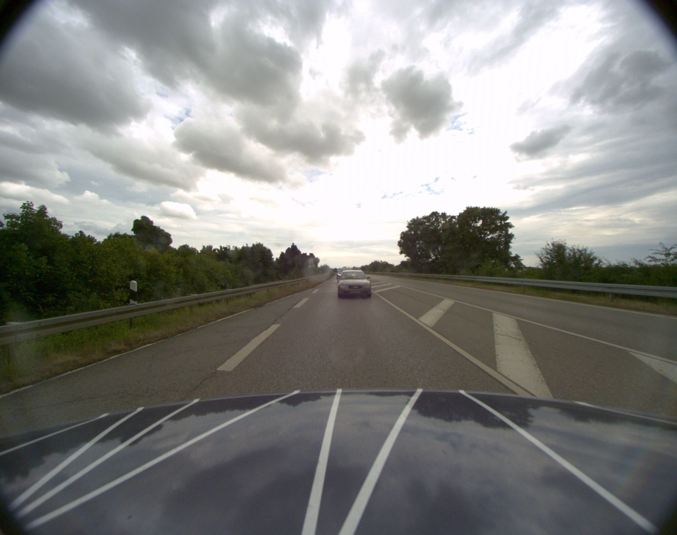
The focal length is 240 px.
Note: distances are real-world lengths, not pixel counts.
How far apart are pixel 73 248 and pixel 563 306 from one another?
23358 mm

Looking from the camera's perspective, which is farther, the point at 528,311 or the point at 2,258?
the point at 2,258

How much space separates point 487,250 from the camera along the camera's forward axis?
25.4 metres

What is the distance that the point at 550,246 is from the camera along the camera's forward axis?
12.8 metres

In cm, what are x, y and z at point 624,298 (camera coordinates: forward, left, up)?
(982, -1174, -118)

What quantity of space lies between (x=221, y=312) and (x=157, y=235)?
20372 millimetres

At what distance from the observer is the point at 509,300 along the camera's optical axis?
10.7 m

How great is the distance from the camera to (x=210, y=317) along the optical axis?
25.4 feet

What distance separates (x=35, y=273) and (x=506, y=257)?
34375 mm

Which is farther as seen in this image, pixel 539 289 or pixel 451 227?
pixel 451 227

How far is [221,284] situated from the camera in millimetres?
25314

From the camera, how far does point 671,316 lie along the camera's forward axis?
671 centimetres

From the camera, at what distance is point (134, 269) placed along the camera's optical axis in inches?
609

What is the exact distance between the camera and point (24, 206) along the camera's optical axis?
1180cm

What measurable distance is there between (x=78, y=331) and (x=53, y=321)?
10.9 m

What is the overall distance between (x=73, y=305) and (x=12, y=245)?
12.0 feet

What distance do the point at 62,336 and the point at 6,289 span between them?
1052 centimetres

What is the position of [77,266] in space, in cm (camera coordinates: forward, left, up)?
(1276, 1409, 20)

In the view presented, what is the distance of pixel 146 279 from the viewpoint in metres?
15.7

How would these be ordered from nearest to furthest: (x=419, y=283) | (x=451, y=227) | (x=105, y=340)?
(x=105, y=340) → (x=419, y=283) → (x=451, y=227)

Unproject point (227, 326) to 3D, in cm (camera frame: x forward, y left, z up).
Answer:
(713, 338, -169)

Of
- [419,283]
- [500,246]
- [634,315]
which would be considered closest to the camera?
[634,315]

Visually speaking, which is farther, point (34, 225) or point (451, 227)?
point (451, 227)
